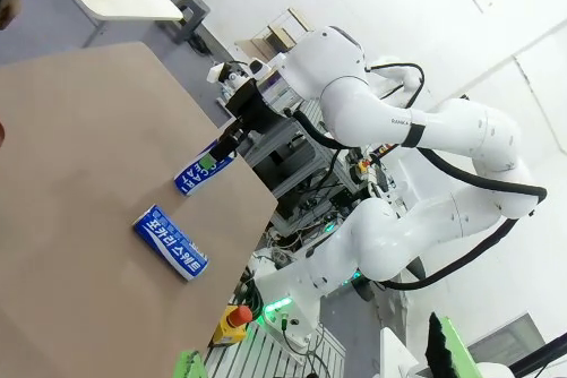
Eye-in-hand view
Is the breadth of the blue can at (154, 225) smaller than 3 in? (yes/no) Yes.
